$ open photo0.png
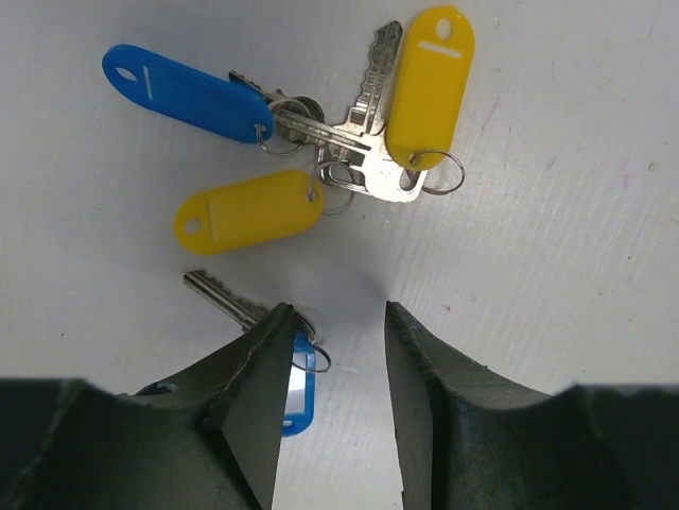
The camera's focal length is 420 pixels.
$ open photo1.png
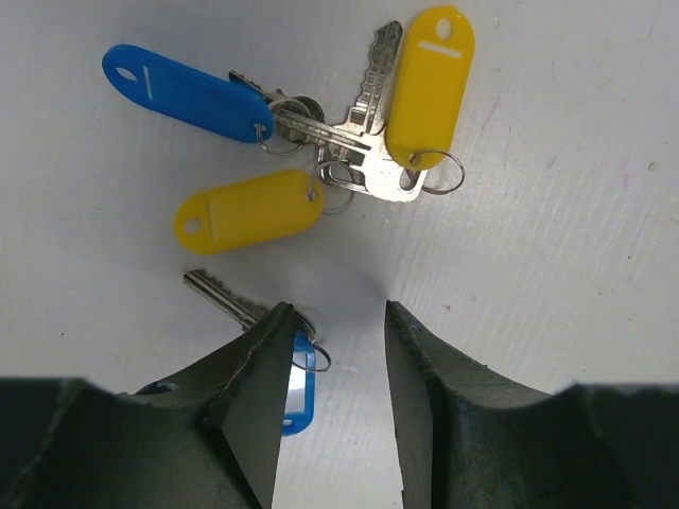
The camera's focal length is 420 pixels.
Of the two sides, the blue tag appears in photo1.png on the left.
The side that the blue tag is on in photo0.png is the left.
